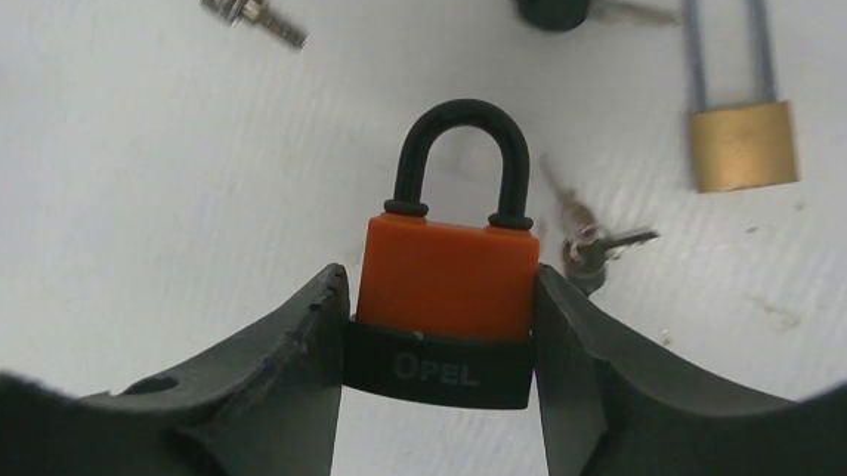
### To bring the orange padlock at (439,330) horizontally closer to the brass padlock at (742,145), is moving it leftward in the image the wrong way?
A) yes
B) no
A

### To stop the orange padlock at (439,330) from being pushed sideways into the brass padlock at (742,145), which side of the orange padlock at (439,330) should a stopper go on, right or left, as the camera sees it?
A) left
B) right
B

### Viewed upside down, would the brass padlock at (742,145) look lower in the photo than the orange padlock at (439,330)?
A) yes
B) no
A

